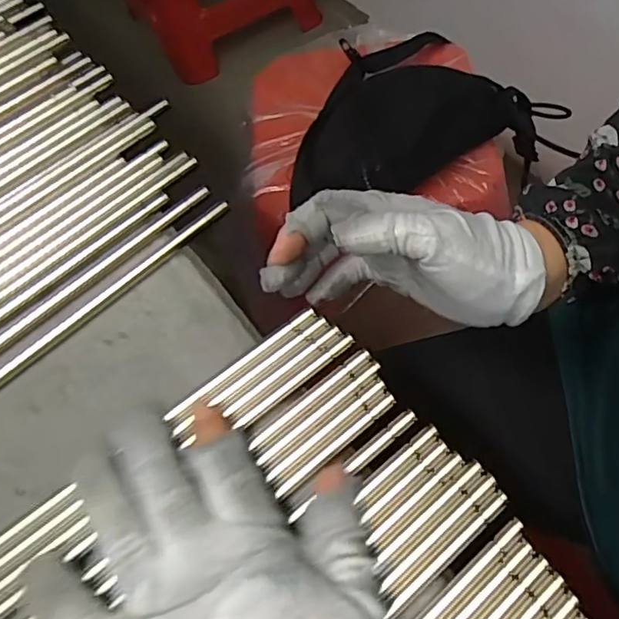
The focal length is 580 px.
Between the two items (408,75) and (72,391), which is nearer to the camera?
(72,391)

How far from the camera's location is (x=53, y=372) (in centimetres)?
31.9

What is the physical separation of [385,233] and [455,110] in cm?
42.3

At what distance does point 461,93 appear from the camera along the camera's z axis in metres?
0.62

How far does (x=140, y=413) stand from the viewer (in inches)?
11.10

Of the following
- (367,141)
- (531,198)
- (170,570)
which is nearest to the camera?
(170,570)

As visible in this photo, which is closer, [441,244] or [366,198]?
[441,244]

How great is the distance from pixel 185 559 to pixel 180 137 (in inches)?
50.65

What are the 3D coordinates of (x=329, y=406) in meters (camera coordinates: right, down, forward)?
(0.012, 0.042, 0.277)

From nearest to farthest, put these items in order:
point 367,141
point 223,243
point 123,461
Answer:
point 123,461 → point 367,141 → point 223,243

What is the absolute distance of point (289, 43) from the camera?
54.91 inches

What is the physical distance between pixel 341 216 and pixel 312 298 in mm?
63

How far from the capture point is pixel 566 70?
0.82 metres

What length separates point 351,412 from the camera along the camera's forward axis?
27.3 centimetres

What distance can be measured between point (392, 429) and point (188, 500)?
8.5 cm

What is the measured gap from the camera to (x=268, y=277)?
0.31m

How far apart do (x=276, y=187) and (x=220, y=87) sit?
0.87 m

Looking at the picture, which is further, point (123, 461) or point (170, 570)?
point (123, 461)

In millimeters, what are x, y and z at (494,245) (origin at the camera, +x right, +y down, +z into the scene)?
(89, -31, 265)

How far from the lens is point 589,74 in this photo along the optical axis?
32.25 inches

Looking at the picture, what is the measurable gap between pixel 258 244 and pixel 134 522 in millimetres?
534

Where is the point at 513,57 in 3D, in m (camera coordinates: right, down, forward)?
(0.317, -0.398, 0.823)

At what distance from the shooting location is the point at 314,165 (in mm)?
606
